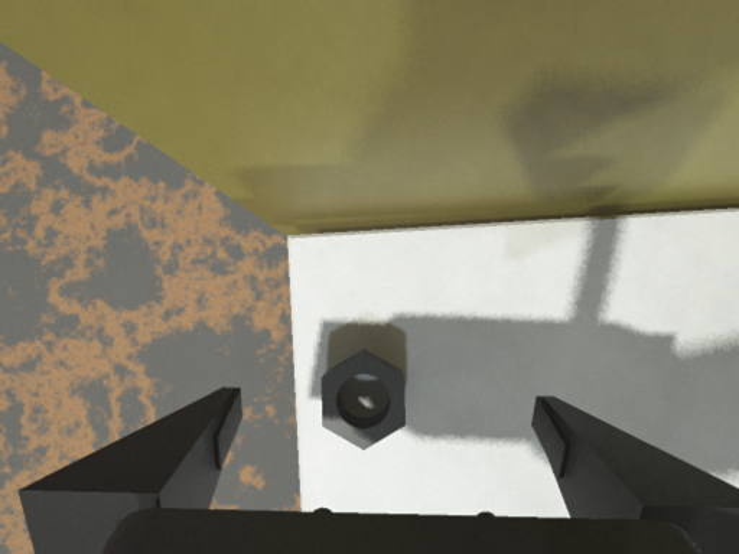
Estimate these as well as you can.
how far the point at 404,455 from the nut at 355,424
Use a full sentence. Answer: A straight line from the point at 404,455 to the nut at 355,424 would be 0.034m long.
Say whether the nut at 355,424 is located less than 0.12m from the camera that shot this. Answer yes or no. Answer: No.
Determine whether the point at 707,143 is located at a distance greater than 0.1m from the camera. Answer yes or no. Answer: Yes.
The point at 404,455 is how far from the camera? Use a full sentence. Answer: Looking through the camera, the point at 404,455 is about 0.237m away.
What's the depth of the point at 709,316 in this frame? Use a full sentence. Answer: Looking through the camera, the point at 709,316 is about 0.237m away.
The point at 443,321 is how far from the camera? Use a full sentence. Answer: The point at 443,321 appears at a camera distance of 0.240m.
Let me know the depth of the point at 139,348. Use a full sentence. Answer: From the lens, the point at 139,348 is about 0.852m away.
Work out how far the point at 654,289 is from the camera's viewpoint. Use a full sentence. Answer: Seen from the camera, the point at 654,289 lies at a depth of 0.239m.
